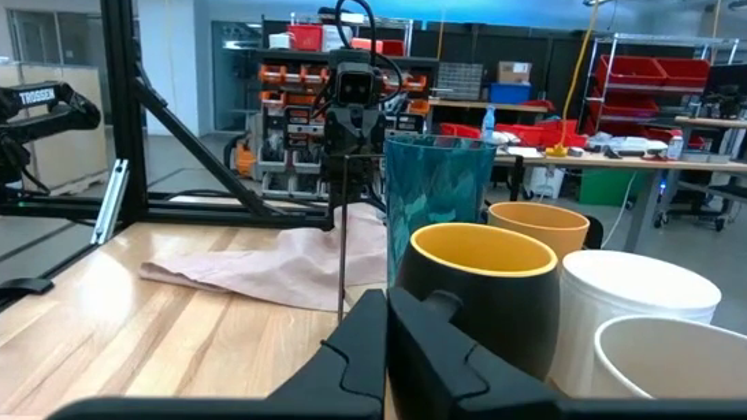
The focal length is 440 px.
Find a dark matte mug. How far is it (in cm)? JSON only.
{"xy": [509, 287], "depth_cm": 23.1}
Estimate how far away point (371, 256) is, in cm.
56.9
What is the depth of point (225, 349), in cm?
41.6
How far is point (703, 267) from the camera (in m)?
2.895
